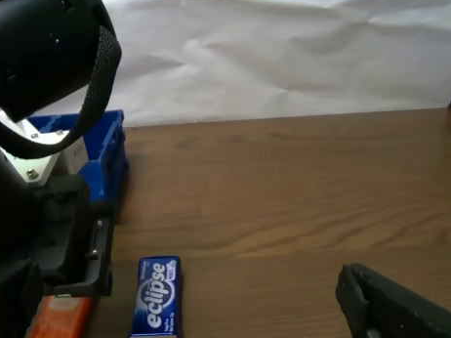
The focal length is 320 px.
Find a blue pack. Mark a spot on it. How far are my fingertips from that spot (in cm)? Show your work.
Where the fingertips would meet: pixel (193, 263), depth: about 9.9 cm
Blue pack: pixel (157, 296), depth: about 25.9 cm
Ahead = object depth - fingertip depth = 25.9 - 9.9 = 16.0 cm
Right of the fingertips: about -2.9 cm
Down from the fingertips: about 7.6 cm
Straight-line distance = sqrt(ahead^2 + right^2 + down^2) = sqrt(16.0^2 + (-2.9)^2 + 7.6^2) = 17.9 cm
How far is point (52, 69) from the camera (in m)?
0.135
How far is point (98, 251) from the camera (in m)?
0.179
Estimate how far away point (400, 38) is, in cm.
53.8
